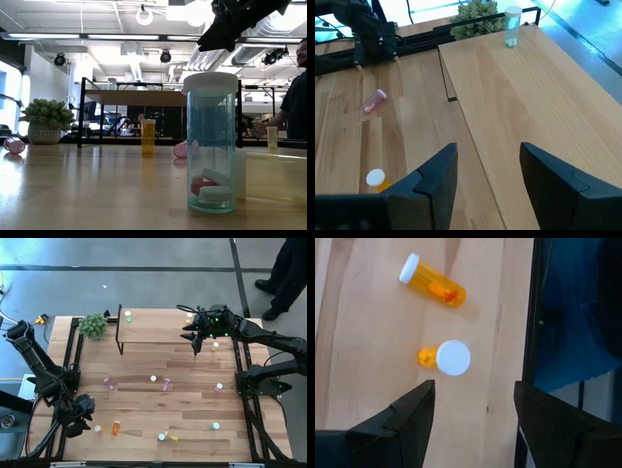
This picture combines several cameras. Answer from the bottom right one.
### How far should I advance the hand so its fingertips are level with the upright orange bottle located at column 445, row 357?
51mm

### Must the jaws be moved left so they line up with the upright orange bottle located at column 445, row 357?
yes

